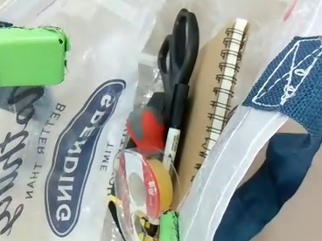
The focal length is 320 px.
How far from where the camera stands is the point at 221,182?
0.335ft

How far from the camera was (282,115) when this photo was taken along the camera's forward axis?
0.296 feet

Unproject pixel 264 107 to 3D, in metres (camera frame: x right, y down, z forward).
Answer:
(0.032, -0.005, 0.097)

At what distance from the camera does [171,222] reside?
12.2 centimetres

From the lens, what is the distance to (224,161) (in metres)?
0.10

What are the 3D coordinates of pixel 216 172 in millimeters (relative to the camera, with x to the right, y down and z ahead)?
(19, 17, 107)

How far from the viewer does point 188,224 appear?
0.11 metres

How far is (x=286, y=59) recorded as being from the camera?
0.322 ft

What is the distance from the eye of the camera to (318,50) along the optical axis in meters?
0.09

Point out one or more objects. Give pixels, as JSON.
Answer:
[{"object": "brown spiral-bound notebook", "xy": [216, 111]}]

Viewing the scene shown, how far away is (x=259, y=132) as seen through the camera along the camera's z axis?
9.5 centimetres
